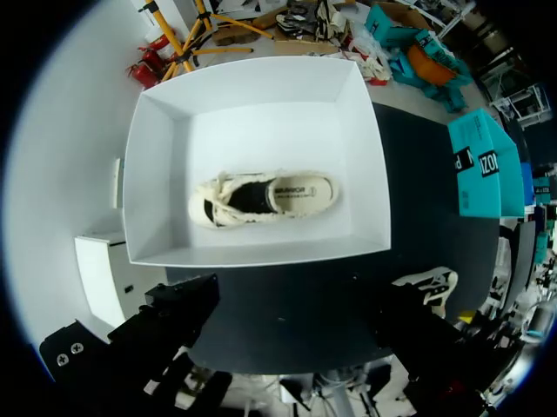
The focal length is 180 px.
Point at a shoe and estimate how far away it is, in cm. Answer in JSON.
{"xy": [231, 200], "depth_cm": 28.5}
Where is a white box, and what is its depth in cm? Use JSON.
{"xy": [264, 115], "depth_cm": 33.9}
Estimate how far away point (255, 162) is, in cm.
34.0
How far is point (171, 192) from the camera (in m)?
0.339
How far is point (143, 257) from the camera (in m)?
0.234
